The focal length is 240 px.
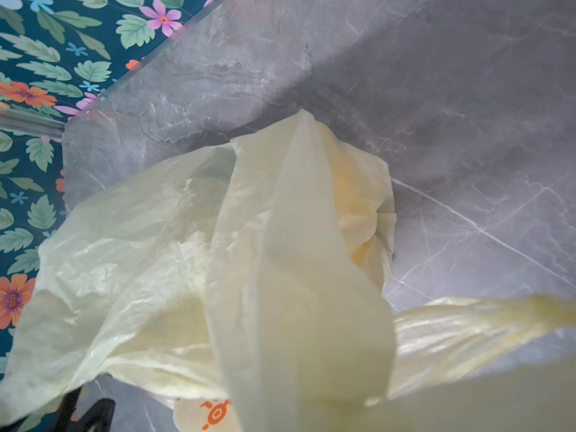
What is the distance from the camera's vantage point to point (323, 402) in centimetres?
6.5

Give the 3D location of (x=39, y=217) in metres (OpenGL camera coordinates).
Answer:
(-0.607, -0.001, -0.624)

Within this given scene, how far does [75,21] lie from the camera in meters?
0.385

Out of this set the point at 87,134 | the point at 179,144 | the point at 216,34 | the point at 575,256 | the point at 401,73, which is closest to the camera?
the point at 575,256

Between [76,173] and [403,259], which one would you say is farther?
[76,173]

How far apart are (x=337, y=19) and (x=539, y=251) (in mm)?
267

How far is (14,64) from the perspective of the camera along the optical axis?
0.455 metres

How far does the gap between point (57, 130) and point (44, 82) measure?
176mm

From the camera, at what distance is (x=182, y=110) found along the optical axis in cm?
37.8

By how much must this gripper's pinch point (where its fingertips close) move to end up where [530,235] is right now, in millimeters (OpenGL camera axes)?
(176, 34, -75)

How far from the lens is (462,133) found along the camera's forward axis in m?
0.192

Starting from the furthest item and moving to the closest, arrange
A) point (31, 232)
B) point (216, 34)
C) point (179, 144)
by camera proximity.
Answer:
point (31, 232) → point (179, 144) → point (216, 34)

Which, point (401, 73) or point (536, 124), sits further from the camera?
point (401, 73)

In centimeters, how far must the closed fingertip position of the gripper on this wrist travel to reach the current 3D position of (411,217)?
16.6

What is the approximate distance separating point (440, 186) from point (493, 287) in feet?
0.276

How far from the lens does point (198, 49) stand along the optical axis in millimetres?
360

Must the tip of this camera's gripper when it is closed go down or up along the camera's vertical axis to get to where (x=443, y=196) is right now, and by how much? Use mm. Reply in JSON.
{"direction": "up", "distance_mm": 64}

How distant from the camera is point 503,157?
0.179m

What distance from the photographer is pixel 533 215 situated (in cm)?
17.0

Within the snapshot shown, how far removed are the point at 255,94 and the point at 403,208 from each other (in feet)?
0.718

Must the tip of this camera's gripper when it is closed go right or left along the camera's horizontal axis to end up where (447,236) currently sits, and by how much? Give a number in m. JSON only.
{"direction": "right", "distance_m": 0.131}

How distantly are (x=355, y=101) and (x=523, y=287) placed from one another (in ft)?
0.665

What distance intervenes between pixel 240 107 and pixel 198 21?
0.166 m

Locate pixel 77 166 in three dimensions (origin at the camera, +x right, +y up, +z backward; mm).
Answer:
(-476, 107, -569)

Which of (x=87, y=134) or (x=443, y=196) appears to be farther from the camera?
(x=87, y=134)

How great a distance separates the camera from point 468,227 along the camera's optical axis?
191mm

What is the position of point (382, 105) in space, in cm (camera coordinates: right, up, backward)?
(9.1, 9.9, -22.5)
